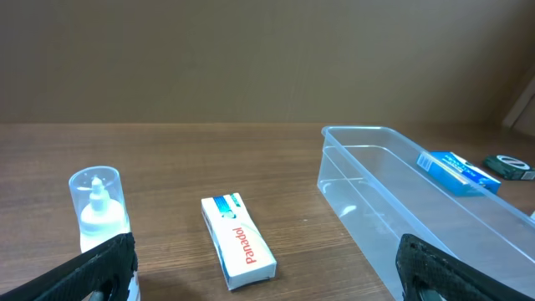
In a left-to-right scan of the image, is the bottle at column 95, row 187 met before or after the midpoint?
before
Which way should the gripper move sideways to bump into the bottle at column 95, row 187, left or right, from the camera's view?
left
